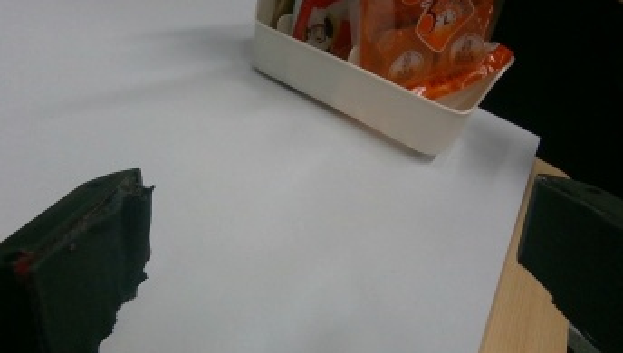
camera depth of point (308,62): 35.9 cm
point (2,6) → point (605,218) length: 47.6 cm
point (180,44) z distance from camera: 40.4 cm
